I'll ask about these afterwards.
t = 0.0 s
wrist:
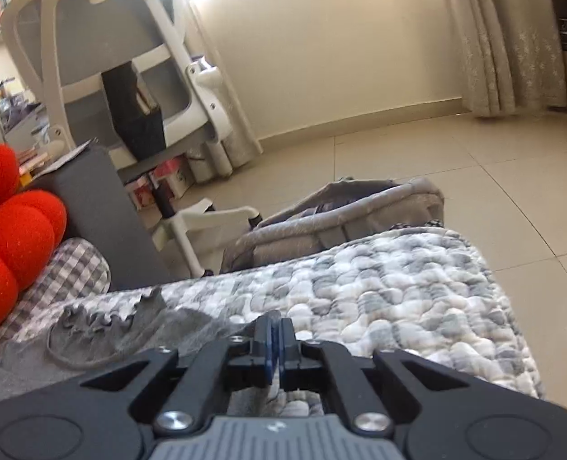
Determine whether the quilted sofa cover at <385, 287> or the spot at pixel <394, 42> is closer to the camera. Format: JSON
{"answer": "quilted sofa cover at <385, 287>"}
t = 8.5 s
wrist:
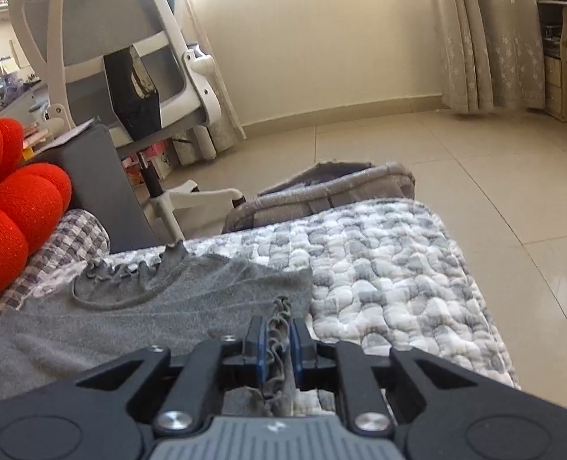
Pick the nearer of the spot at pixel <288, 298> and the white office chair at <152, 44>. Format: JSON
{"answer": "spot at pixel <288, 298>"}
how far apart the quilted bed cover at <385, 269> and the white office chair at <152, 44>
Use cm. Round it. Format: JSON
{"answer_cm": 89}
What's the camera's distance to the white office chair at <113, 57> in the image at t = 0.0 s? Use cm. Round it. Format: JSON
{"answer_cm": 71}
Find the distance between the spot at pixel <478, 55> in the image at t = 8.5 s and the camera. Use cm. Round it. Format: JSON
{"answer_cm": 139}
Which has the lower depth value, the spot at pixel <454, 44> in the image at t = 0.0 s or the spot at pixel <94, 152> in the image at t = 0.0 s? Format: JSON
{"answer": "spot at pixel <94, 152> in the image at t = 0.0 s"}
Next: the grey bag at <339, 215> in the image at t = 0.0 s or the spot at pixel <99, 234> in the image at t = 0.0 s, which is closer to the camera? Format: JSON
{"answer": "grey bag at <339, 215> in the image at t = 0.0 s"}
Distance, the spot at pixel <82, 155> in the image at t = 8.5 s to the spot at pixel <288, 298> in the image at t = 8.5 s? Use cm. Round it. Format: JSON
{"answer_cm": 61}
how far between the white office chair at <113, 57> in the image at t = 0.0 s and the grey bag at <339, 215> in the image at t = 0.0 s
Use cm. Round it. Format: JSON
{"answer_cm": 76}
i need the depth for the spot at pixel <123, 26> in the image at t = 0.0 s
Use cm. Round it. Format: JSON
{"answer_cm": 69}
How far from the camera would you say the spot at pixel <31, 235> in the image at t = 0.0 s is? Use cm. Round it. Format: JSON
{"answer_cm": 39}
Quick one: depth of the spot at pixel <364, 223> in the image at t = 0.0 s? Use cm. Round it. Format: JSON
{"answer_cm": 33}
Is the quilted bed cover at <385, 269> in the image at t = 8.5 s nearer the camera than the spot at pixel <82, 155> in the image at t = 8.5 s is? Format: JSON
{"answer": true}
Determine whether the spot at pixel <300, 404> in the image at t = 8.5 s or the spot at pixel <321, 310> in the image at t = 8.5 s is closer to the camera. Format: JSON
{"answer": "spot at pixel <300, 404> in the image at t = 8.5 s"}
